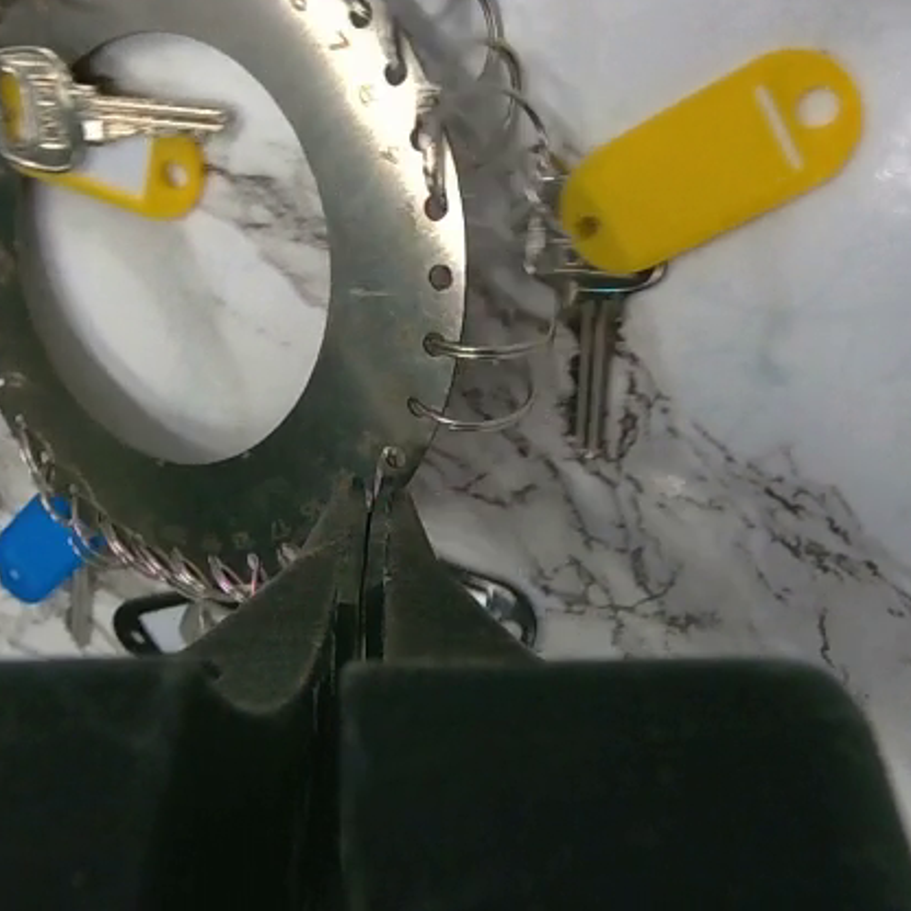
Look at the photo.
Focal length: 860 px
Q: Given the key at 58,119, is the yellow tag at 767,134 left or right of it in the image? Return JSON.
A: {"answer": "right"}
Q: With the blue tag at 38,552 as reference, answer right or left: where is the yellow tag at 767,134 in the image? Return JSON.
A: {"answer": "right"}
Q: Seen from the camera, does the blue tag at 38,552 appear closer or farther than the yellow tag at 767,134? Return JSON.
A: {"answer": "farther"}
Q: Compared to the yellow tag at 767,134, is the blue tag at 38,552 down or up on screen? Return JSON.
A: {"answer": "down"}
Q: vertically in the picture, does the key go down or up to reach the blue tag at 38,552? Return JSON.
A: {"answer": "down"}
